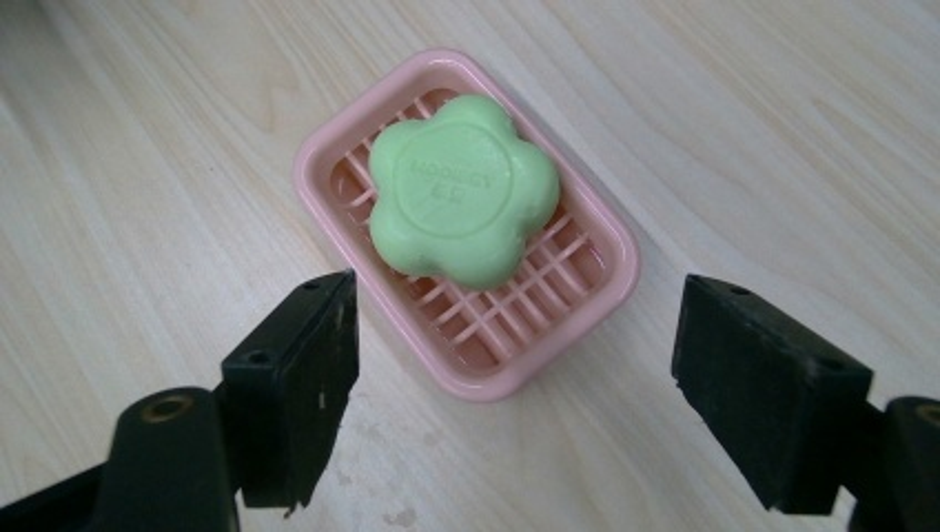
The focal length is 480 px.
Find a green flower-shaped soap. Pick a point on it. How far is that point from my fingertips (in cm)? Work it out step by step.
Where the fingertips would meet: pixel (507, 293), depth ≈ 11.2 cm
Green flower-shaped soap: pixel (462, 191), depth ≈ 15.3 cm
Ahead = object depth - fingertip depth = 15.3 - 11.2 = 4.1 cm
Right of the fingertips ≈ -1.1 cm
Down from the fingertips ≈ -3.0 cm
Straight-line distance = sqrt(ahead^2 + right^2 + down^2) = sqrt(4.1^2 + (-1.1)^2 + (-3.0)^2) = 5.2 cm
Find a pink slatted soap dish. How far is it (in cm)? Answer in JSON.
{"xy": [575, 309], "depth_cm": 16.8}
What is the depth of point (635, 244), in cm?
16.2
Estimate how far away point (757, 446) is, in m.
0.075
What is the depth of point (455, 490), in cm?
18.6
